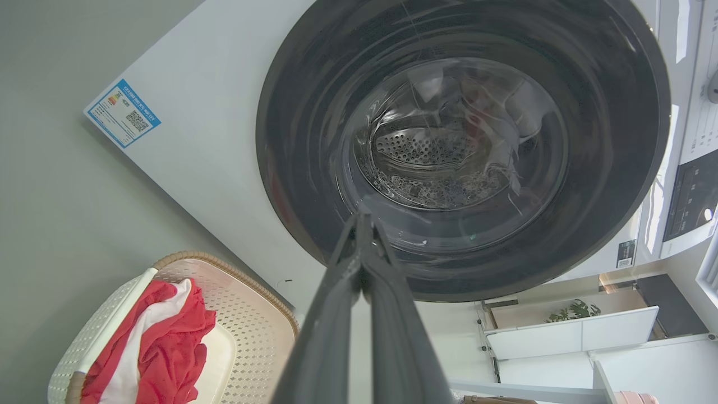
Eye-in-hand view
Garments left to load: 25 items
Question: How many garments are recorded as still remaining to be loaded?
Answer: There are 25 garments remaining to be loaded.

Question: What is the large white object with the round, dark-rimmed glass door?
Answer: It is a front-loading washing machine.

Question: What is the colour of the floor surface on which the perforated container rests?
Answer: Plain grey

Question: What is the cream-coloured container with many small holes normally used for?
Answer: It is normally used for holding and carrying laundry.

Question: What distance separates the point at (x=538, y=141) from the camera?
Answer: 33.8 centimetres

Question: Tell me the distance from the viewpoint to the point at (x=616, y=64).
Answer: 23.7 centimetres

